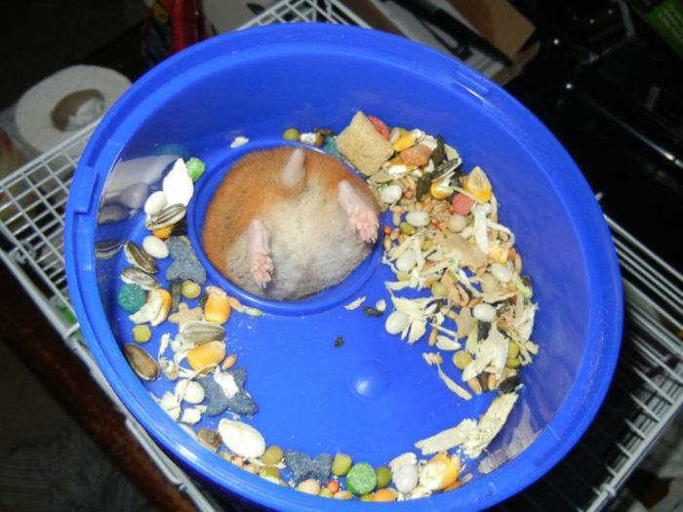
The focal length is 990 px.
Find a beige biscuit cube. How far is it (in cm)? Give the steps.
Pixel: (364, 145)
Endpoints: (349, 124), (379, 169)
Size in pixels = √((379 − 349)² + (169 − 124)²) = 54 px
Actual size ≈ 1.9 cm
Depth = focal length × actual size / size in pixels = 990 × 1.9 / 54 = 34.8 cm
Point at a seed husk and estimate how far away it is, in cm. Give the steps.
Pixel: (202, 332)
Endpoints: (180, 331), (224, 333)
Size in pixels = √((224 − 180)² + (333 − 331)²) = 44 px
Actual size ≈ 1.5 cm
Depth = focal length × actual size / size in pixels = 990 × 1.5 / 44 = 33.8 cm
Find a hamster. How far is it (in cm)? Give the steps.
Pixel: (290, 222)
Endpoints: (202, 236), (378, 209)
Size in pixels = √((378 − 202)² + (236 − 209)²) = 178 px
Actual size ≈ 6.0 cm
Depth = focal length × actual size / size in pixels = 990 × 6.0 / 178 = 33.4 cm
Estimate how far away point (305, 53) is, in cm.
32.0
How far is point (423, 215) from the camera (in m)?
0.347
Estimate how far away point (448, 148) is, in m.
0.347
